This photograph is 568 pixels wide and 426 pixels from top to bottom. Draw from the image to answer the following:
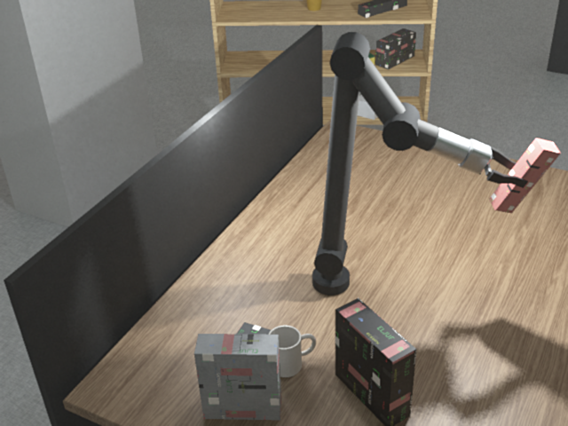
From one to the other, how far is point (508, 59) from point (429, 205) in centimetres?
252.6

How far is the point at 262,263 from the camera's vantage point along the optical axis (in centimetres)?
196.3

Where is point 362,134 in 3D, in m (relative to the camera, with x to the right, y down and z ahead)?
(0.257, -0.257, 2.485)

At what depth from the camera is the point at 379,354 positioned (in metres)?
1.44

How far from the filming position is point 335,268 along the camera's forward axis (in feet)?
5.92

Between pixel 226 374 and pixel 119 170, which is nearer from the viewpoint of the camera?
pixel 226 374

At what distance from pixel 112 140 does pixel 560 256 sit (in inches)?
77.97

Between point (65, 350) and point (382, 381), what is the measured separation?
0.68 m

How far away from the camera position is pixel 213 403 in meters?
1.53

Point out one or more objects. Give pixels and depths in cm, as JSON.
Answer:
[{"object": "mug", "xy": [293, 353], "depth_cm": 160.9}]

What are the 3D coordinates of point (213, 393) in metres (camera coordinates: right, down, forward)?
(-0.141, 0.360, 1.512)

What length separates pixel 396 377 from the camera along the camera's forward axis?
1443 mm

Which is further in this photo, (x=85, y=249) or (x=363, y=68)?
(x=85, y=249)

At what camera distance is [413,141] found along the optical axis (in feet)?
4.97

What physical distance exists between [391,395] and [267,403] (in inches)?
9.82

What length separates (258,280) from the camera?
191.0 cm

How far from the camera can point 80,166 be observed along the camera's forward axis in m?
3.09

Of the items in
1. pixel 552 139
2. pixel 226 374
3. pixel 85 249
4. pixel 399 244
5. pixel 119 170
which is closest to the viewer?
pixel 226 374
